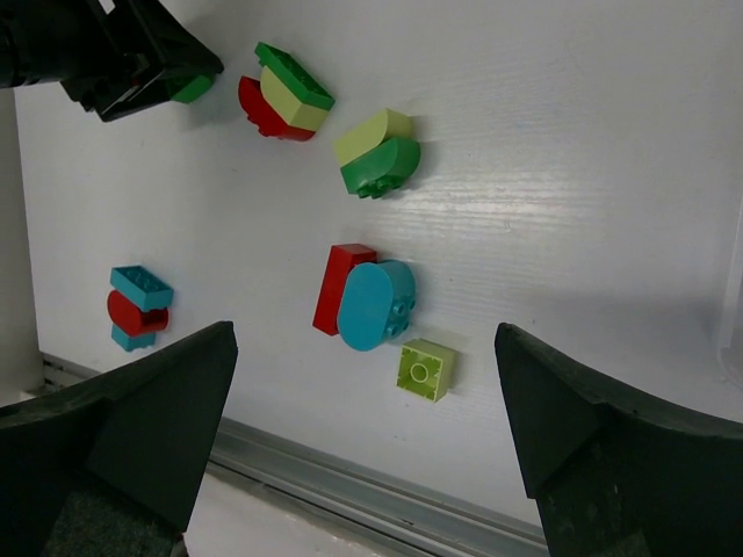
Q: What forward distance along the gripper's axis separates the fingertips from the green lego at (426, 362), in inches?
A: The approach-axis offset between the TCP and the green lego at (426, 362) is 2.7 in.
Q: Which direction and how far sideways to align the fingertips with the green lego at (426, 362), in inches?
A: I need to move sideways to line up with the green lego at (426, 362), and the move is 1.4 in to the right.
